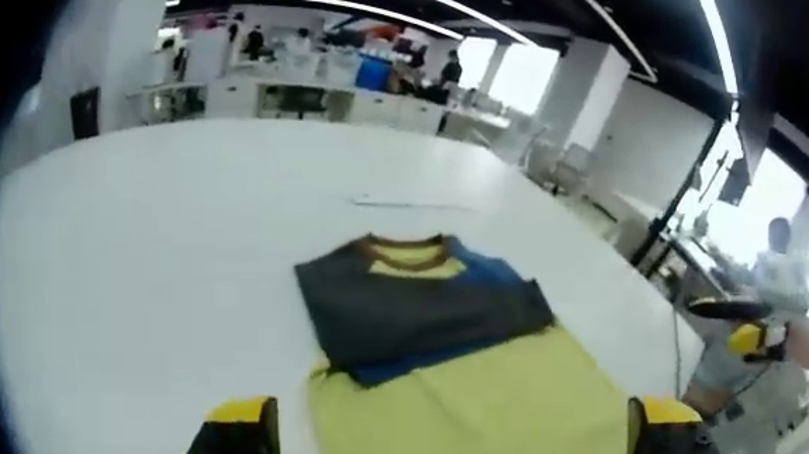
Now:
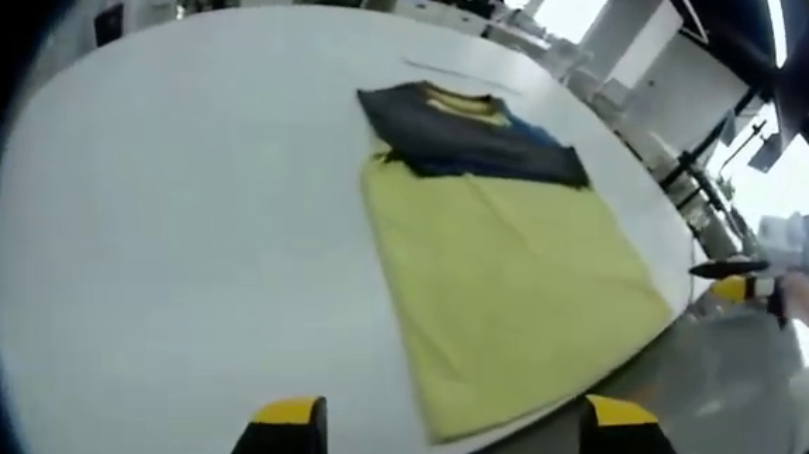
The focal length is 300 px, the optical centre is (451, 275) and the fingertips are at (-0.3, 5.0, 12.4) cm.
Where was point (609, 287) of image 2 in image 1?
[579, 446]
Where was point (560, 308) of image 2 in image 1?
out of view
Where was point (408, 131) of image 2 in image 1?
[350, 328]
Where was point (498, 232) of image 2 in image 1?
[451, 436]
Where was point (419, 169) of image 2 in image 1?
[363, 379]
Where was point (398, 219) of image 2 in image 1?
out of view
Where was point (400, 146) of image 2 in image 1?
[340, 356]
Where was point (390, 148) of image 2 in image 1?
[329, 362]
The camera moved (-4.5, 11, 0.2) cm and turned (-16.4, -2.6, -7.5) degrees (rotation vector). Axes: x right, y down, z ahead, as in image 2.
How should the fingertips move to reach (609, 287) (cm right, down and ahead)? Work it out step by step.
Same point in image 1: (579, 446)
Lens distortion: too large to triangulate
Estimated depth ≈ 30.3 cm
Right of the camera ≈ 17.8 cm
Down from the camera ≈ 1.3 cm
From the fingertips = (right, down, depth) - fingertips = (17.8, 1.3, 30.3) - (-0.3, 5.0, 12.4) = (18.1, -3.7, 17.9) cm
Between the fingers? no
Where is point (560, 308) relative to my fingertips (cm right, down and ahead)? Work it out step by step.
Same point in image 1: out of view, so can't triangulate
Estimated depth ≈ 25.1 cm
Right of the camera ≈ 9.7 cm
Down from the camera ≈ 2.9 cm
From the fingertips = (right, down, depth) - fingertips = (9.7, 2.9, 25.1) - (-0.3, 5.0, 12.4) = (10.0, -2.1, 12.7) cm
Between the fingers? no
